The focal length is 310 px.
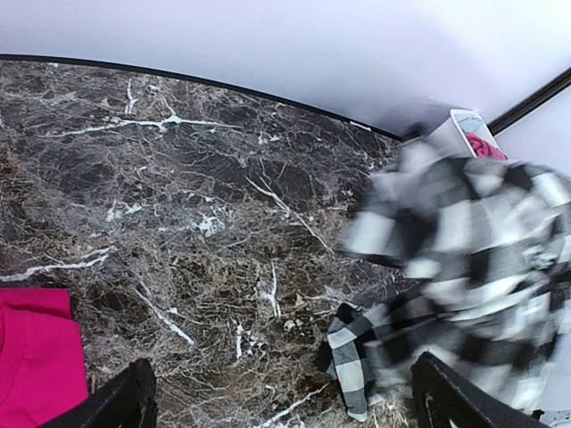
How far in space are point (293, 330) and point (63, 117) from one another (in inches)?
16.00

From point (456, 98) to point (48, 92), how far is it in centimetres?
79.4

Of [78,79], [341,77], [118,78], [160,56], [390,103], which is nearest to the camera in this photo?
[78,79]

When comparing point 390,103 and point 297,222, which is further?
point 390,103

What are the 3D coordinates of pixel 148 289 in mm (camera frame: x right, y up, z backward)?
(-139, -80, -302)

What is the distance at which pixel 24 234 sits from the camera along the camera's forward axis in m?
0.250

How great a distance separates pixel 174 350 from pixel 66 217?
0.188 m

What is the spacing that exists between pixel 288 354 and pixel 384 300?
196 millimetres

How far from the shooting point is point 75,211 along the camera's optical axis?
28.9 centimetres

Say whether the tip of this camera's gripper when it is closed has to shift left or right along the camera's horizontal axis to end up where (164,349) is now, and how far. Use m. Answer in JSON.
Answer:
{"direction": "left", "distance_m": 0.121}

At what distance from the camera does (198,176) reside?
0.386m

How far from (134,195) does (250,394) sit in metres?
0.266

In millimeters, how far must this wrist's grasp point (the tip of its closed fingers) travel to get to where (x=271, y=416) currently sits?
280

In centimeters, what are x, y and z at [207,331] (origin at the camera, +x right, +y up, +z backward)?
(-7.8, -12.8, -31.5)

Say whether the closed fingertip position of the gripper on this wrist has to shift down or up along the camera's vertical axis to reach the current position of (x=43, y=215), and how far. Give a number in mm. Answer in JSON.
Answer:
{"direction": "up", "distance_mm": 54}

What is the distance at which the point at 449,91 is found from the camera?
0.576 meters

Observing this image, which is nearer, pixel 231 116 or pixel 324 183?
pixel 231 116

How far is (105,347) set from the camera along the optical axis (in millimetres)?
255

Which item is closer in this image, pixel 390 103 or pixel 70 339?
pixel 70 339

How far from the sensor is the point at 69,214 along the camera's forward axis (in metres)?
0.285

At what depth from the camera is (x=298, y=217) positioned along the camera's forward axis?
0.441 metres

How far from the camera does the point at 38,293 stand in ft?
0.722

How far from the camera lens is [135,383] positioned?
0.078m

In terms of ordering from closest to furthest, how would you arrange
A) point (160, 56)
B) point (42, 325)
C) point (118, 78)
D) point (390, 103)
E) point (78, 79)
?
point (42, 325) → point (78, 79) → point (118, 78) → point (160, 56) → point (390, 103)

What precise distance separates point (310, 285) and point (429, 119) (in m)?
0.539

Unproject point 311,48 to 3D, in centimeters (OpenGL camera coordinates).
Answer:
(5.6, 27.4, -45.2)

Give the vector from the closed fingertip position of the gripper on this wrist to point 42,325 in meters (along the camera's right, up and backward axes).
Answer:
(-0.207, -0.042, -0.107)
